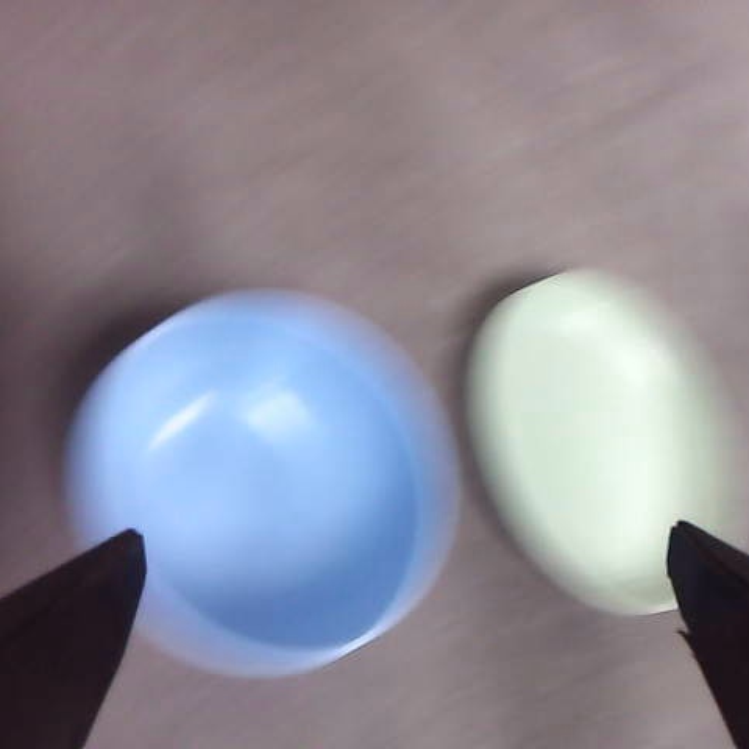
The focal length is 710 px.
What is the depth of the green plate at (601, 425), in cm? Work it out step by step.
Actual span: about 20.3 cm
Edges: (540, 281), (670, 607)
Span in pixels = sqrt((670 - 540)^2 + (607 - 281)^2) = 351 px
Distance = focal length * actual span / span in pixels = 710 * 20.3 / 351 = 41.1 cm
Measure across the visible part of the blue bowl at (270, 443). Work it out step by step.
Actual span: about 14.3 cm
Edges: (164, 321), (369, 640)
Span in pixels = sqrt((369 - 164)^2 + (640 - 321)^2) = 379 px
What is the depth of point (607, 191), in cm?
52.4
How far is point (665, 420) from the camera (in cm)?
46.6
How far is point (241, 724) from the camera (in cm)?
27.9
